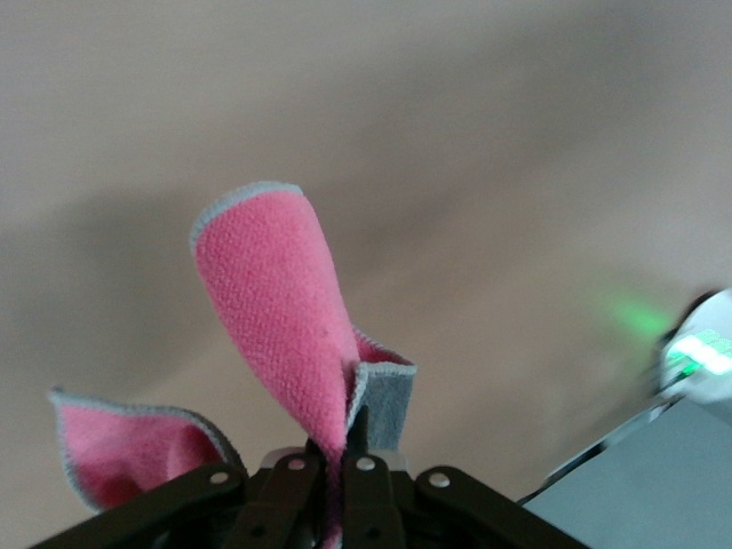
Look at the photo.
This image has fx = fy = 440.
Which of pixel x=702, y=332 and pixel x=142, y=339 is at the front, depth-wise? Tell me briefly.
Pixel x=142, y=339 sits closer.
